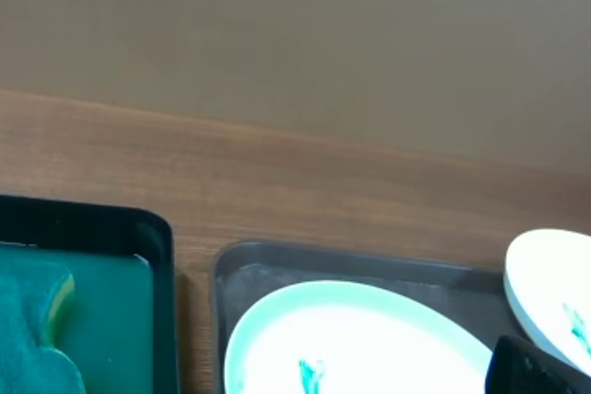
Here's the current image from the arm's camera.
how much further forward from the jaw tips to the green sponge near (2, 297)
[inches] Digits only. 6.1
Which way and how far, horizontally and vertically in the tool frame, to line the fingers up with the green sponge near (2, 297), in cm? left by 11.9 and down by 10.8
